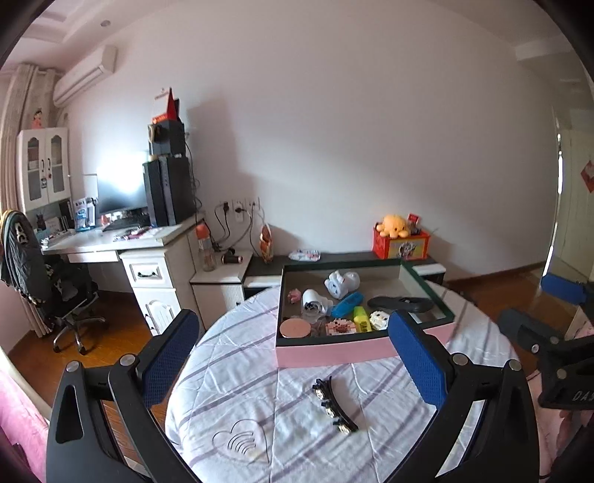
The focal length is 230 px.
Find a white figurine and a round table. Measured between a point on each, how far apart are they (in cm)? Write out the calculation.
White figurine: at (342, 283), depth: about 44.0 cm
Round table: at (237, 371), depth: about 28.8 cm
Gap in the image plane: about 20.7 cm
Depth gap = 44.0 - 28.8 = 15.2 cm
Straight-line distance = sqrt(gap in the image plane^2 + depth gap^2) = sqrt(20.7^2 + 15.2^2) = 25.7 cm
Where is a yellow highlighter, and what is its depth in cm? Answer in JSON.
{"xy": [361, 318], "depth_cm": 36.3}
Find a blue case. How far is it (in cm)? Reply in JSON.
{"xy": [347, 304], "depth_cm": 38.7}
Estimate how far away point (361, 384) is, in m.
0.257
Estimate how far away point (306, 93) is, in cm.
117.7
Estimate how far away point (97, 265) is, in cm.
158.3
